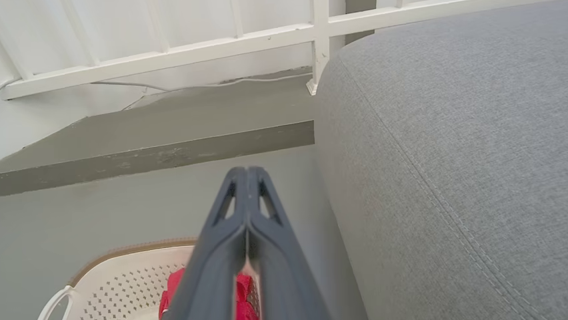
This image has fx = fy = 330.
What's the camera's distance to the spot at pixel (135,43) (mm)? 965
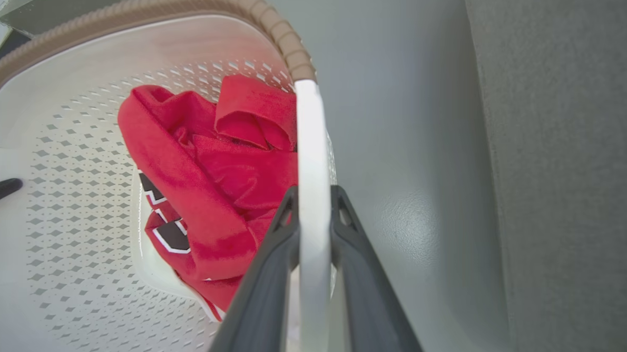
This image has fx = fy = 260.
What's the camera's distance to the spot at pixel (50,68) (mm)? 174
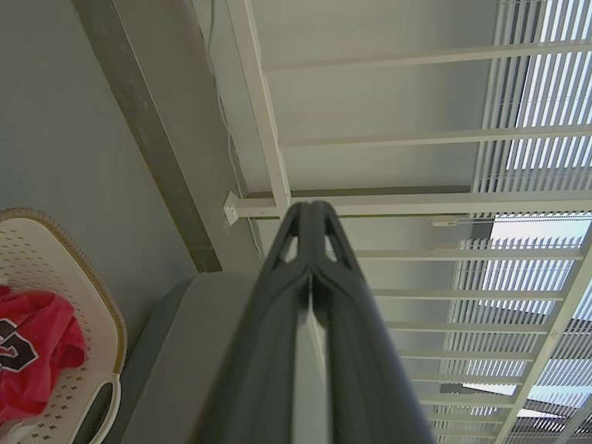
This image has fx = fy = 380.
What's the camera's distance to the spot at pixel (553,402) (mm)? 1713
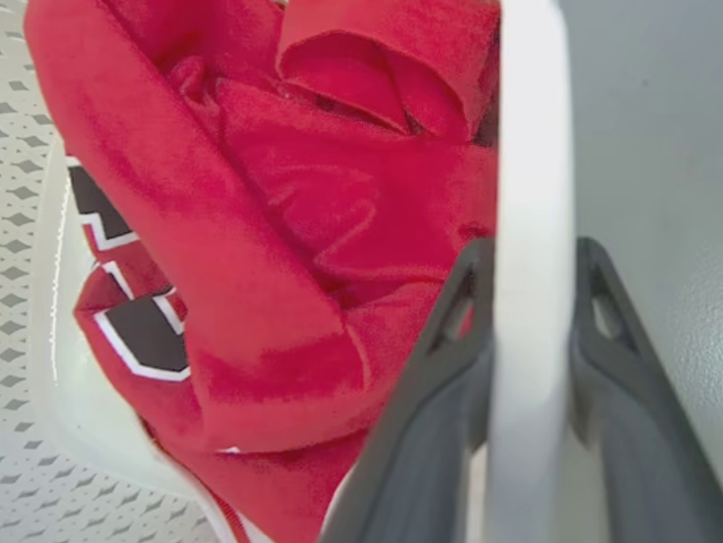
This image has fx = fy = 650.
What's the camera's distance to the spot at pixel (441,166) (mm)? 179
